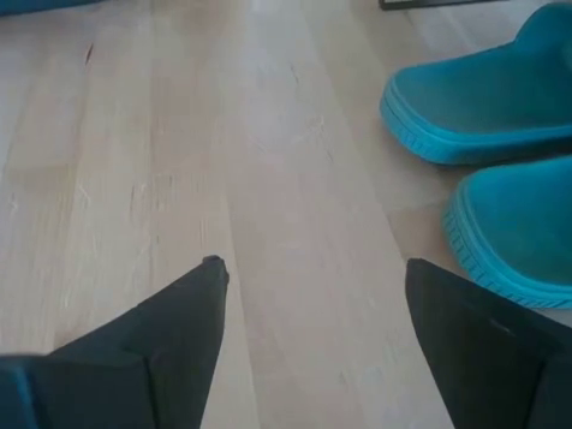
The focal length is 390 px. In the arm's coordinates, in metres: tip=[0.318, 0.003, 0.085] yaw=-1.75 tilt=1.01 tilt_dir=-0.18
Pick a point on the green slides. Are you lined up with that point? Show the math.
Green slides: pixel (502, 83)
Spot straight below the gripper: (310, 378)
Error right in the image ≈ 0.137 m
Error up in the image ≈ 0.185 m
Image right, in the arm's axes = (cos(yaw), sin(yaw)) = (cos(-1.75), sin(-1.75)) = (-0.178, -0.984)
Image up, in the arm's axes = (-sin(yaw), cos(yaw)) = (0.984, -0.178)
Move = error right * image right + error up * image up = 0.137 * (-0.178, -0.984) + 0.185 * (0.984, -0.178) = (0.158, -0.168) m
Goal = tip + move = (0.318, 0.003) + (0.158, -0.168) = (0.476, -0.165) m
Length of the move = sqrt(0.158^2 + (-0.168)^2) = 0.231 m
Lined up (within 0.02 m)? 0.231 >= 0.02, so no
